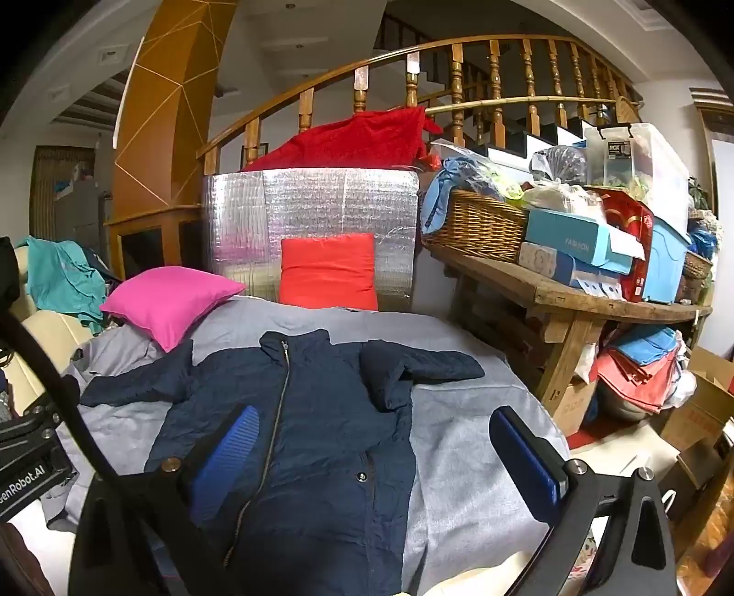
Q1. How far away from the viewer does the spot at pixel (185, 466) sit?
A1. Roughly 6.4 cm.

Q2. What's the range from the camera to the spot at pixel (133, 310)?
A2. Somewhere near 62.0 cm.

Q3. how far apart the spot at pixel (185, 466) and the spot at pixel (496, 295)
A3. roughly 135.7 cm

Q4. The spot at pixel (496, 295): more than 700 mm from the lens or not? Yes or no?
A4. yes

